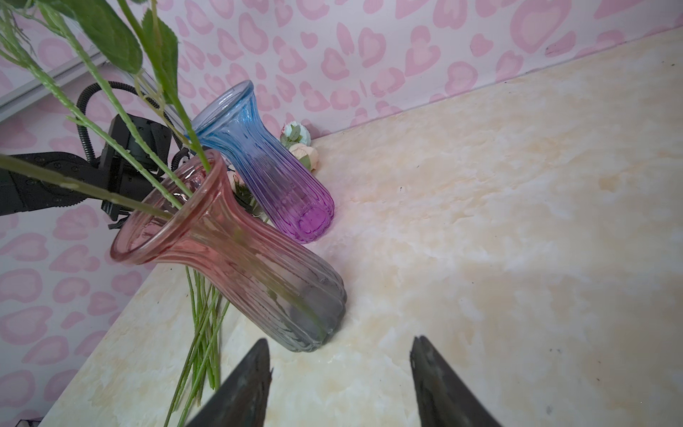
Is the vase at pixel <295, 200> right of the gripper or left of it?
Left
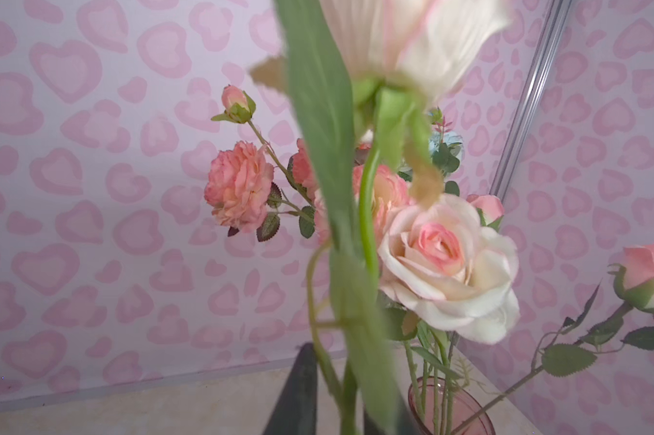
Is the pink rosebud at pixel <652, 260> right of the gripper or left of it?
Right
